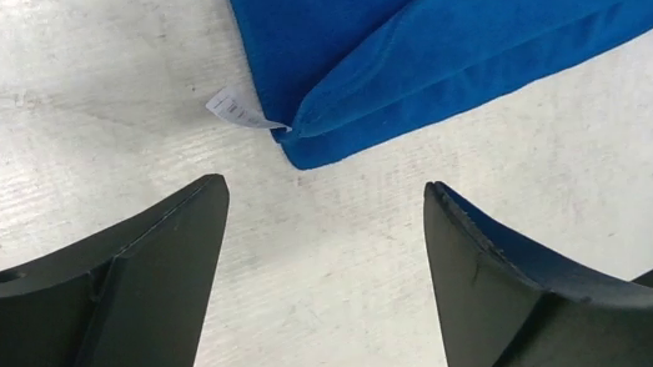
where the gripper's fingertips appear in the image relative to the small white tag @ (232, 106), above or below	Below.
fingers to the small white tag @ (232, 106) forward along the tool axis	2.9 inches.
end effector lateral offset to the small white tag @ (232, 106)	Left by 1.8 inches.
